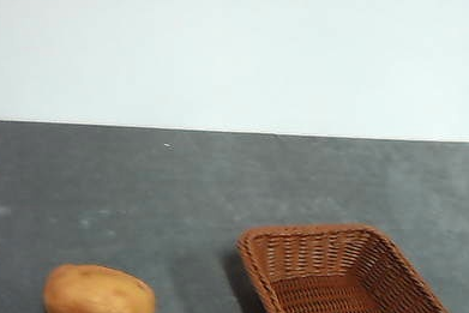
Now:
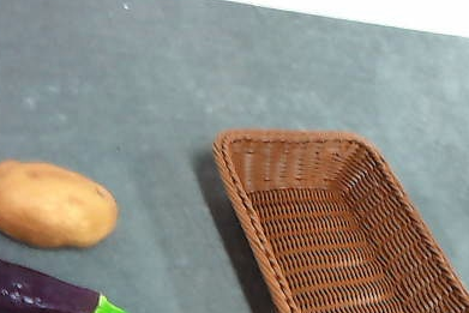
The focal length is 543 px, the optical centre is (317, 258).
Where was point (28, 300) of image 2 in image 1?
out of view
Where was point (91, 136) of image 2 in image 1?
[135, 246]
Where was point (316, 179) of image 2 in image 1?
[333, 267]
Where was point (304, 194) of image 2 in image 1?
[322, 281]
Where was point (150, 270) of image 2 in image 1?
out of view
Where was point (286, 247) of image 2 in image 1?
out of view
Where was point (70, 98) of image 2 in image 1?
[118, 218]
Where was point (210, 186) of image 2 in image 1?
[238, 280]
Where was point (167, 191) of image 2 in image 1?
[199, 286]
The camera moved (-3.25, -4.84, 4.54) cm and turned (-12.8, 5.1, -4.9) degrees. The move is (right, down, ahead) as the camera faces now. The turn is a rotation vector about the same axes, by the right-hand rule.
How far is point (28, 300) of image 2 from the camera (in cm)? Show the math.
Same point in image 1: out of view, so can't triangulate
Depth by eye ≈ 37.2 cm
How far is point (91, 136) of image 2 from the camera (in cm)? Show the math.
Same point in image 1: (135, 246)
Lens distortion: small
With the camera's turn undone = (135, 246) rotated by (12.8, -5.1, 4.9) degrees = (79, 100)
Disparity in y = 100 − 136 = -36 px
Pixels from centre = 100 − 258 = -158 px
Depth = (focal length × move down − pixels from centre × move ahead) ÷ disparity = (543 × (-4.84) − (-158) × 4.54) ÷ (-36) = (-2628.12 − (-717.32)) ÷ (-36) = -1910.8 ÷ (-36) = 53.1 cm
